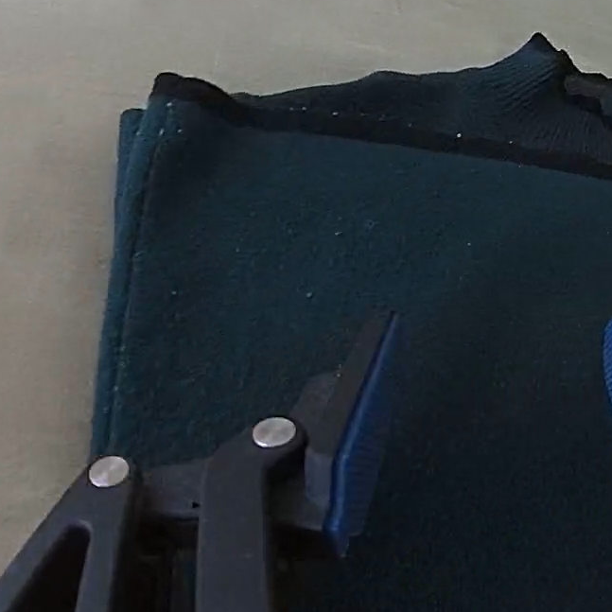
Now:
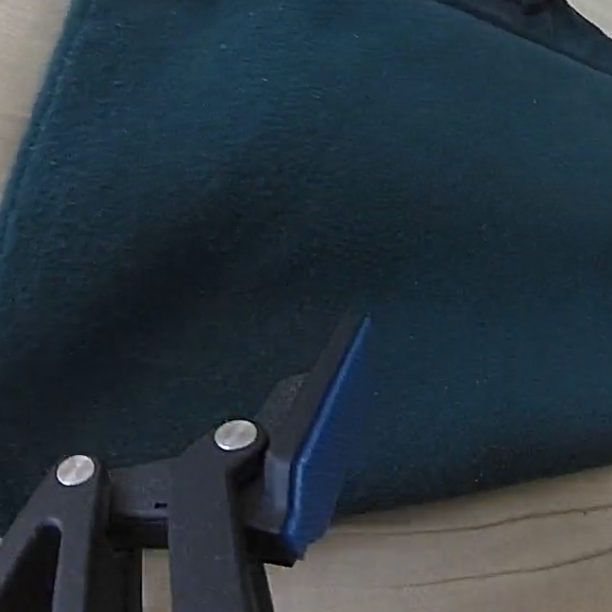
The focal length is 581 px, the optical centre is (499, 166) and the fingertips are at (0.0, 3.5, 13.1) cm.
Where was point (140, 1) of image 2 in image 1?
[192, 243]
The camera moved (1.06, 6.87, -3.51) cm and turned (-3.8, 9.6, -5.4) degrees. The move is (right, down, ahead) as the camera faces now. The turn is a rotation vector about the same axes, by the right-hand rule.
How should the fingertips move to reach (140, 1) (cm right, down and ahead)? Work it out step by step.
Match in image 1: (192, 243)
Lens distortion: too large to triangulate
Depth by eye ≈ 18.7 cm
Right of the camera ≈ -13.9 cm
Down from the camera ≈ -6.4 cm
Offset = (right, down, depth) - fingertips = (-13.9, -6.4, 18.7) - (0.0, 3.5, 13.1) = (-13.9, -9.9, 5.6) cm
If I closed now, would that point be between the fingertips? no
